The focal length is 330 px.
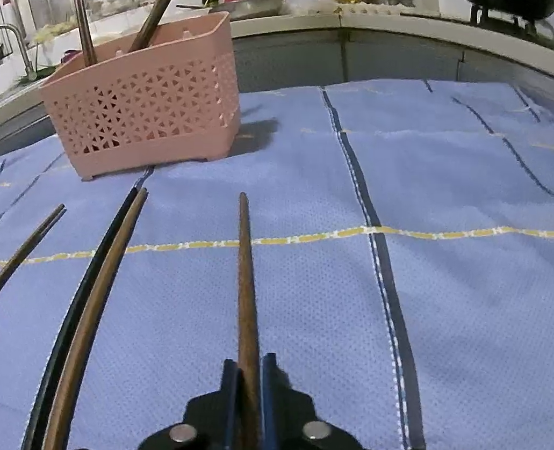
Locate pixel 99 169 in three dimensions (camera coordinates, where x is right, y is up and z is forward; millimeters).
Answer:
(-159, 57, 269)

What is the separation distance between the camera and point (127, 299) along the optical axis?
156mm

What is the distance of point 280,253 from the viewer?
6.70 inches

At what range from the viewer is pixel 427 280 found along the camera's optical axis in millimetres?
146

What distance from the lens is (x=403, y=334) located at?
0.125 m

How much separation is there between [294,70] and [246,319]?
80.7cm

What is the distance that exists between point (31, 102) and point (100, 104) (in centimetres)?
52.4

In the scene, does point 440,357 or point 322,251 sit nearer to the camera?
point 440,357

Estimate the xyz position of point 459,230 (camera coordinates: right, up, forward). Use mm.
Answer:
(105, 1, 170)

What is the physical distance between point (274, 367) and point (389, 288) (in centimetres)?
7.1

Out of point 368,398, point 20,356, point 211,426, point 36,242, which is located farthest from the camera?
point 36,242

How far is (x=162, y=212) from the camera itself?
0.213 m

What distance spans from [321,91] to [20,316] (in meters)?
0.420

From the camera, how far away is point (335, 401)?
0.349ft

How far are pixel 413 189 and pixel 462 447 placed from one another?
6.18 inches

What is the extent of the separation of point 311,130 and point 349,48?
2.236ft

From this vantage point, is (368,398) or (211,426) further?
(368,398)

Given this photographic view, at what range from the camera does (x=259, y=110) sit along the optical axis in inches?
14.34

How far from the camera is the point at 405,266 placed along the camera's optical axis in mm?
154

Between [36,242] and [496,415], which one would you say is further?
[36,242]

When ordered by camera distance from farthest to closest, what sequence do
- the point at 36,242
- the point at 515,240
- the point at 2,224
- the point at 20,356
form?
1. the point at 2,224
2. the point at 36,242
3. the point at 515,240
4. the point at 20,356

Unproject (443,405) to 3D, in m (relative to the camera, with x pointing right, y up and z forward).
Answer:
(0.064, -0.063, 0.098)

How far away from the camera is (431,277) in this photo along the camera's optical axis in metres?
0.147
